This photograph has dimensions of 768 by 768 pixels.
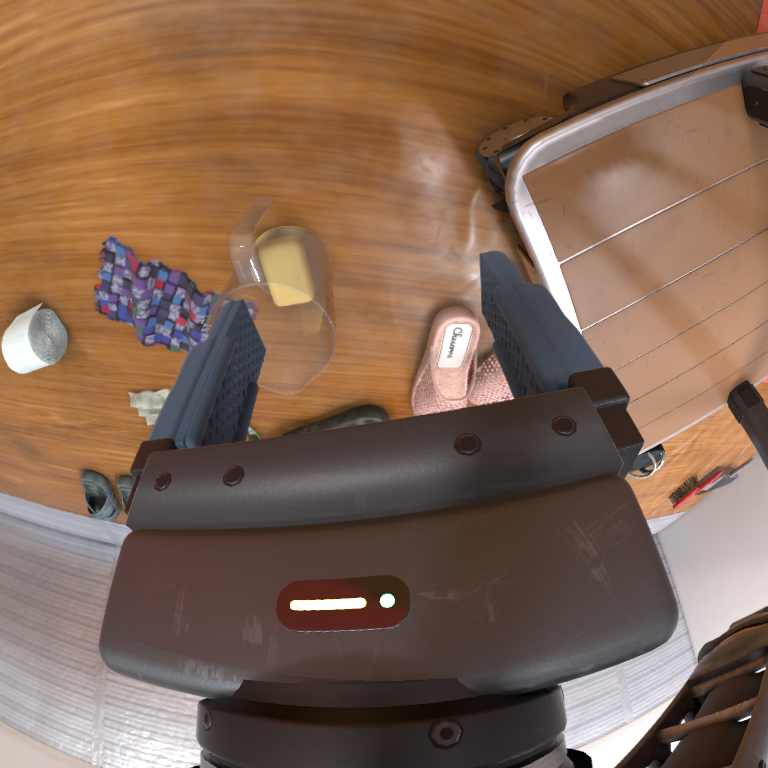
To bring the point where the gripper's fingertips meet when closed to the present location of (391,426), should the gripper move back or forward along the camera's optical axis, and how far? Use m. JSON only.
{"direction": "back", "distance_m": 0.081}

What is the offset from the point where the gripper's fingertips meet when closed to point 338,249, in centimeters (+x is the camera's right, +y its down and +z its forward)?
(-4.5, -12.2, 26.6)

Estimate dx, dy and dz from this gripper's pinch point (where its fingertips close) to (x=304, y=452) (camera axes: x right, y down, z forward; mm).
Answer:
(-7, 45, -82)

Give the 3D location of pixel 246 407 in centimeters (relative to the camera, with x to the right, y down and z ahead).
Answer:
(-4.9, 0.8, 12.9)

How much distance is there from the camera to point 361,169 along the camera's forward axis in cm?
34.9

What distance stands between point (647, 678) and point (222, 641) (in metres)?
1.99

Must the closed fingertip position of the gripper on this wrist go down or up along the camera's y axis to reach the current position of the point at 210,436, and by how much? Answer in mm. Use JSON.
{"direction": "down", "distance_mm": 49}

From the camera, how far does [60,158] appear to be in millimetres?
269

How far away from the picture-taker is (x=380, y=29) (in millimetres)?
241

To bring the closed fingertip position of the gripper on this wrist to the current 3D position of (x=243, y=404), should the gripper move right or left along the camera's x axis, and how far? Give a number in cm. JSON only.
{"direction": "left", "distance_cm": 4.3}

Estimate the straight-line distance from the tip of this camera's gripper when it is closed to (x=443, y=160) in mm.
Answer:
290

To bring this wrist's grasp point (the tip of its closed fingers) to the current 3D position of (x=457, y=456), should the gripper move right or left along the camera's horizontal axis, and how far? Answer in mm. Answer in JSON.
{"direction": "right", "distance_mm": 20}

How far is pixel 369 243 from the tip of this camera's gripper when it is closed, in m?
0.29

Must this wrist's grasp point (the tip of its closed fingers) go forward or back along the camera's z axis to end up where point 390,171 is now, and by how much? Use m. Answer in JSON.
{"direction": "forward", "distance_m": 0.203}

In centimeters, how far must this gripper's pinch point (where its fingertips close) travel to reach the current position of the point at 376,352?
38.5

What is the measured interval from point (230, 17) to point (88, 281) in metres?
0.38

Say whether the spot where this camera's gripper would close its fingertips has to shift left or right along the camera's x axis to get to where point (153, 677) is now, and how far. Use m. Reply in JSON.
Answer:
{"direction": "left", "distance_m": 0.028}

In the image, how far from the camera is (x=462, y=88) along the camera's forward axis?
288 mm

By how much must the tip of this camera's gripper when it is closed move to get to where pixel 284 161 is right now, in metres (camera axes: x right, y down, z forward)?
(-0.095, -0.196, 0.184)

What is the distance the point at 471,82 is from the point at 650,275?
260 mm
